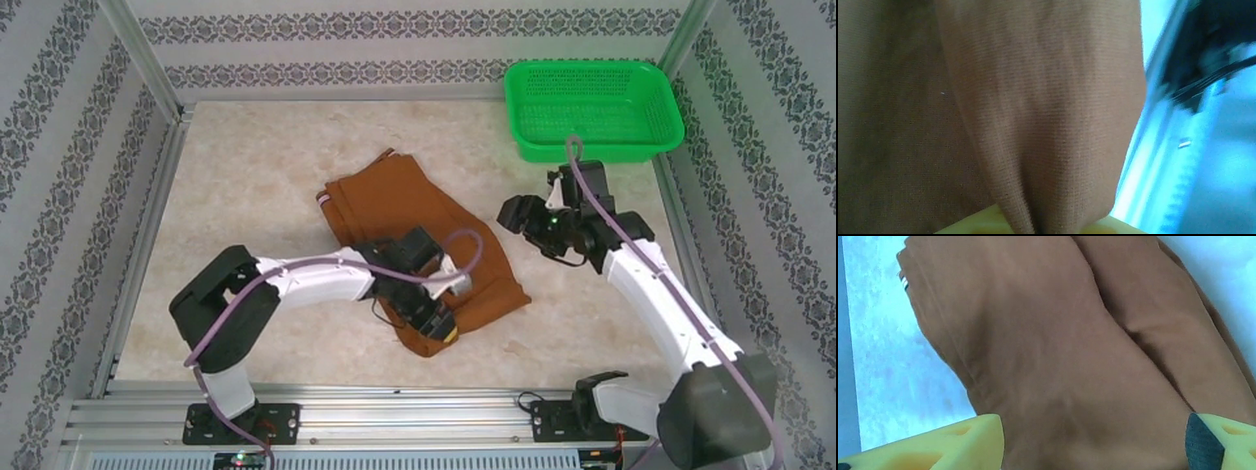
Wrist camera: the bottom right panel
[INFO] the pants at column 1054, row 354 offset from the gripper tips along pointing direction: 6.8 in
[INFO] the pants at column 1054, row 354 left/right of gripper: left
